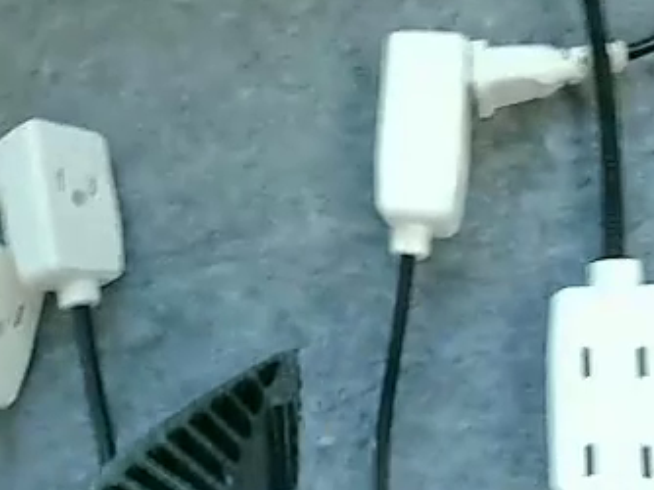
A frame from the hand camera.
From where this photo was taken, how far away is the white socket near <421, 138>? In mm, please. Just the number. 245
Check: the surface at <204, 63> nearer than 200 mm to camera? No.
Along the optical axis, what's the offset from the white two-socket outlet block near <615, 392> to the plug near <521, 77>? In mm, please. Just the number. 42
Quick one: the surface at <443, 179> nearer the lens than the surface at <222, 108>? Yes.
I need to know if the surface at <357, 81> is closer than 200 mm to the camera. No.
Distance of the surface at <566, 24> from the lens? In mm, please. Just the number. 271
Taking depth into account, what's the distance between the plug near <521, 77> and the white two-socket outlet block near <615, 392>? In mm, please. Just the number. 94
Where along the depth axis is the surface at <560, 59>, counting from the camera? In mm, please. Just the number. 256
